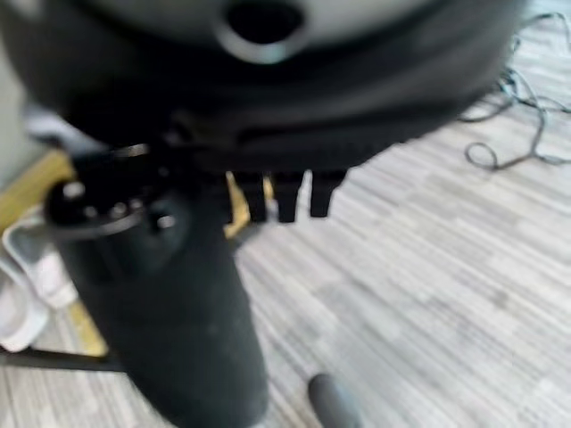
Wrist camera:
Input: How far is pixel <442, 270> from me, looking through this camera?
Output: 539 mm.
Input: Need the farther of pixel <395, 405> and pixel <291, 308> from the camera.
Output: Pixel <291, 308>.
Input: Say the depth of pixel <357, 211>.
Output: 660 mm.
Input: Where along the depth axis is pixel <35, 265>, counting from the camera?
Output: 445 mm.
Input: If I'm looking through this camera, how far away is pixel <445, 275>?
Output: 534 mm.
Input: what is distance between pixel <35, 265> and pixel <14, 113>
Output: 244 mm.
Input: Could you estimate how far pixel <14, 113> is from the camera?
Output: 414 mm.
Input: How far are pixel <395, 405> and pixel <442, 270> from each other?
Output: 264 mm.
